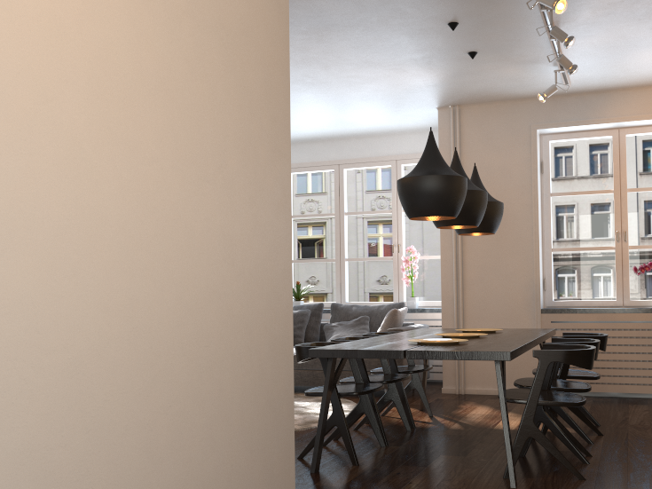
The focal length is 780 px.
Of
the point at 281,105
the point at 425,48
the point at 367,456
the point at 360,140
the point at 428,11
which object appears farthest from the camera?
the point at 360,140

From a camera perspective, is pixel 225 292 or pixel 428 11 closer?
pixel 225 292

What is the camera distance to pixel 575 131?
750 centimetres

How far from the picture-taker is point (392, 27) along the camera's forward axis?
213 inches

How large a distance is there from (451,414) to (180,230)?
463 centimetres

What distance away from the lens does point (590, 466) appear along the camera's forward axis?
431cm

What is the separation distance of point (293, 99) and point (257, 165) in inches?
198

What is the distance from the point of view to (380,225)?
214 feet

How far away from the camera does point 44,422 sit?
1524mm

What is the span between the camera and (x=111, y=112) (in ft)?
5.80

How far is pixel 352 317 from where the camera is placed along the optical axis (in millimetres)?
8218

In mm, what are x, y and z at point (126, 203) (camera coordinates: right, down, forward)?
(-458, -93, 1806)

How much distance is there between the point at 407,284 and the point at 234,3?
642cm

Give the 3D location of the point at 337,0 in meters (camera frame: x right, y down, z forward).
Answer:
(0.07, -1.50, 4.90)

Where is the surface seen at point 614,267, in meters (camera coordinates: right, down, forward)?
(20.14, 1.62, 54.73)

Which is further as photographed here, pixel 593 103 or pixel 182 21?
pixel 593 103

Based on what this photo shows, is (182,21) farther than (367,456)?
No

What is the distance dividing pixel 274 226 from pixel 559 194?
5528 mm

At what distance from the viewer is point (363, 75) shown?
21.6 feet

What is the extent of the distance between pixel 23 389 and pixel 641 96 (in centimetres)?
674

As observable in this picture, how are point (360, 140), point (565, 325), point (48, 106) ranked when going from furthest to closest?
point (360, 140)
point (565, 325)
point (48, 106)

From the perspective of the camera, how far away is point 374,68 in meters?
6.38

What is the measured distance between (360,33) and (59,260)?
4.28 metres
